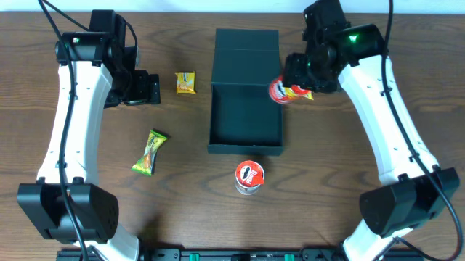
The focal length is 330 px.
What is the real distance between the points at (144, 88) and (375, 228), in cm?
48.3
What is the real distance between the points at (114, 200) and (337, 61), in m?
0.40
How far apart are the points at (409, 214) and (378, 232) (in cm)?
5.0
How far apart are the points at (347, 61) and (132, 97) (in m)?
0.41
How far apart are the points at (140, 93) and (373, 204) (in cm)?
46.5
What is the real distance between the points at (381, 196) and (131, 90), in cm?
47.6
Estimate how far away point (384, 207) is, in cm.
44.7
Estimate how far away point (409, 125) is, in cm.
44.9
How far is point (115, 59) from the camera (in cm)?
51.6
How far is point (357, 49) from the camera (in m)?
0.48
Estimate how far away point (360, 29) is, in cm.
49.7
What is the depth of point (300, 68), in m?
0.66
